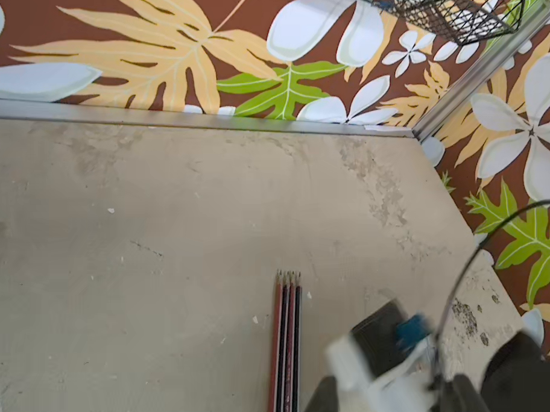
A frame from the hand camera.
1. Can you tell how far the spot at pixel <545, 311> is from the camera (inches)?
About 26.5 inches.
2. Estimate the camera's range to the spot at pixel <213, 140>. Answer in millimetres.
541 millimetres or so.
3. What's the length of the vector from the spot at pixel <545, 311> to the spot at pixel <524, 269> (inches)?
I'd say 3.2 inches.
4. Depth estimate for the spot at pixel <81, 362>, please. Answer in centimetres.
36.4 centimetres.
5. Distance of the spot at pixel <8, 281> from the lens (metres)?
About 0.374 metres.
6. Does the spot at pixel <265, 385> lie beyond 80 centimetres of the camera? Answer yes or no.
No.
